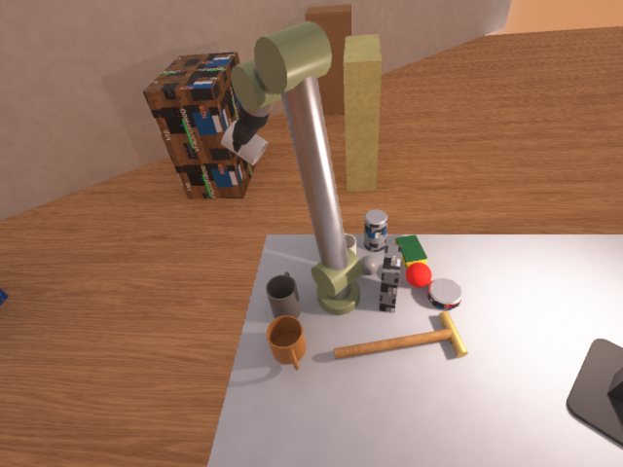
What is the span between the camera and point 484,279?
983 millimetres

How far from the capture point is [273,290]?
94.1cm

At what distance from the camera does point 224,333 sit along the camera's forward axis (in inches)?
68.17

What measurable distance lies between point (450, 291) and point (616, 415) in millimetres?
391

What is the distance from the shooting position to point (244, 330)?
936mm

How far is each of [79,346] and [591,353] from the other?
6.657ft

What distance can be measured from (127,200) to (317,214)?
2.292 metres

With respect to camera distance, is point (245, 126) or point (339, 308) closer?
point (245, 126)

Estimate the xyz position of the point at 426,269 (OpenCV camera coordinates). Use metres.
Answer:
(0.308, 0.097, 0.951)

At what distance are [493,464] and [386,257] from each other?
454 mm

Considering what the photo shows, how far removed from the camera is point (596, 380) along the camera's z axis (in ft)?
2.490

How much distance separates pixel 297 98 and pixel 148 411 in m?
1.474

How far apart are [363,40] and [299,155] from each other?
5.676ft

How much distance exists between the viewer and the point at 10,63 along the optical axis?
2.146 m

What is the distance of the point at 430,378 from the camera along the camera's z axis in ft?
2.634

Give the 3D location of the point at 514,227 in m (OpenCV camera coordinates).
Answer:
(1.175, -0.037, 2.062)

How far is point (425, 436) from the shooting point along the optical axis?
0.722 meters

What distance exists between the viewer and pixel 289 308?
902 millimetres

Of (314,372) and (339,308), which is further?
(339,308)

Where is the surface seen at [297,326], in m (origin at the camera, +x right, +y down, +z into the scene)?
(-0.035, 0.229, 0.876)

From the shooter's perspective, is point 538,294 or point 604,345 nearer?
point 604,345
